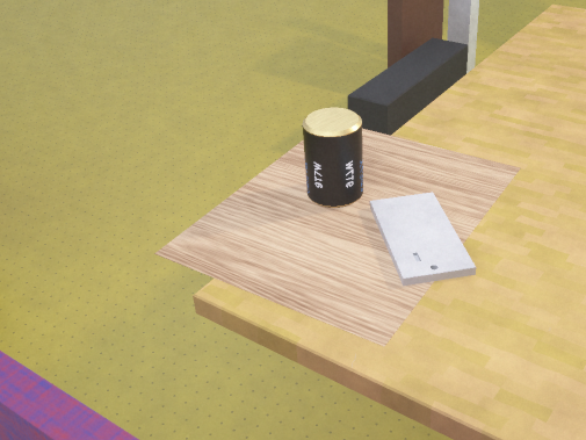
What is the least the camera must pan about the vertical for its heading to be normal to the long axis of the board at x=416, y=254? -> ~82 deg
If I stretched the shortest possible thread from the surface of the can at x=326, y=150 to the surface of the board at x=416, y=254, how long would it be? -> ~1.9 centimetres
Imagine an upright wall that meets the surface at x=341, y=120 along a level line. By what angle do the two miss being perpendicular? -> ~0 deg
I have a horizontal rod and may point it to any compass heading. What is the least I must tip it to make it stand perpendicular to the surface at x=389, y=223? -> ~90 deg
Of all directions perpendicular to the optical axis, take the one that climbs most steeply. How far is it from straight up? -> ~35 deg
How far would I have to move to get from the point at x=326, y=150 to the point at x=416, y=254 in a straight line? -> ~16.8 centimetres
